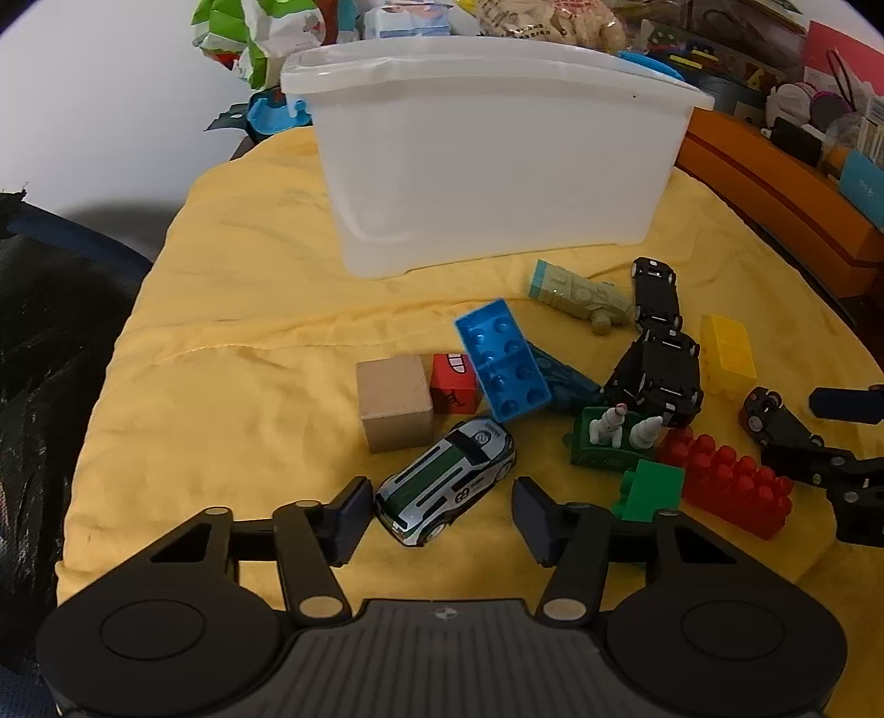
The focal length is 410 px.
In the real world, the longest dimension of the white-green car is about 6.2 cm.
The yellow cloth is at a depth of 21.9 cm.
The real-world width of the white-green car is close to 2.9 cm.
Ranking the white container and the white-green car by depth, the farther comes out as the white container.
